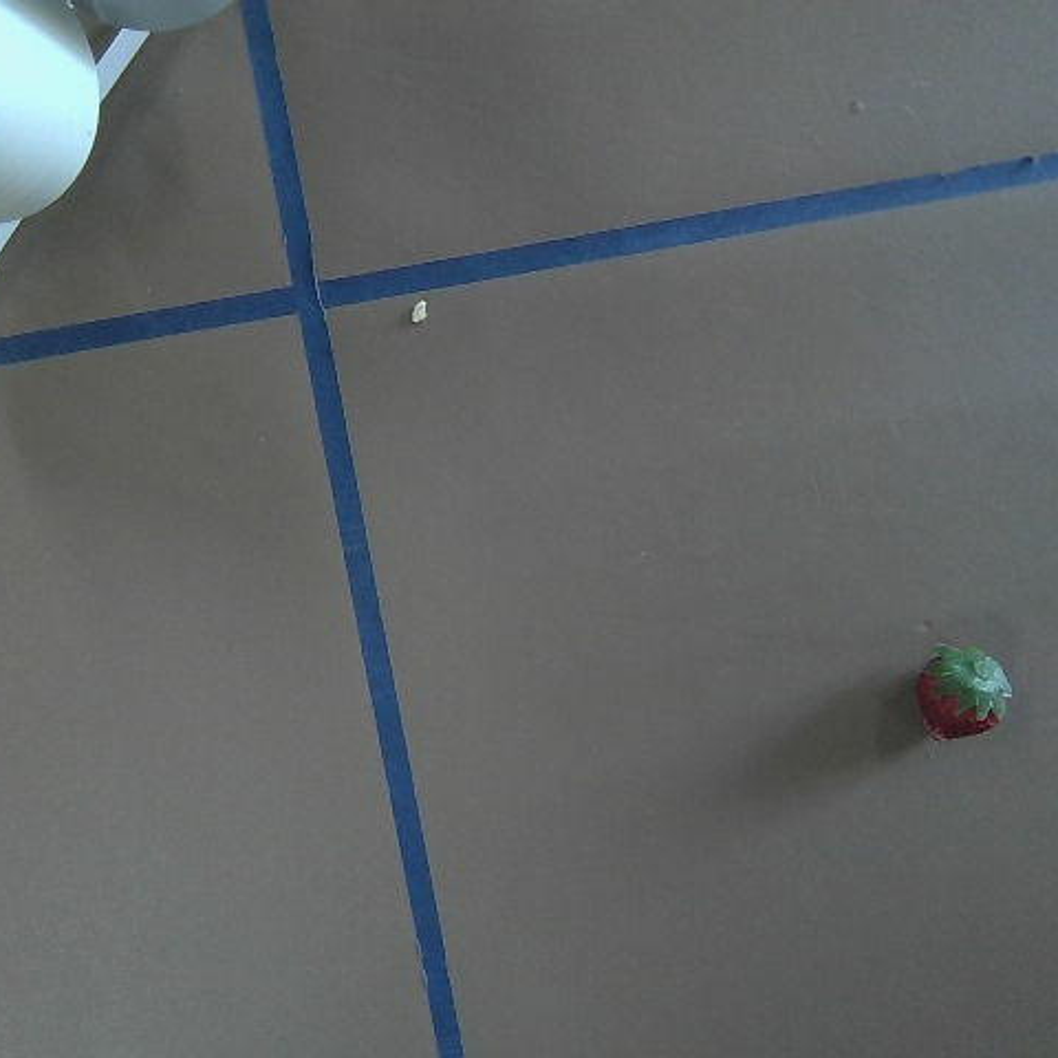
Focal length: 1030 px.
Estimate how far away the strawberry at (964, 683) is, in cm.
35.9
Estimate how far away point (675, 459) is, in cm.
37.9
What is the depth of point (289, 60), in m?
0.363
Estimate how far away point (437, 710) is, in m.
0.388
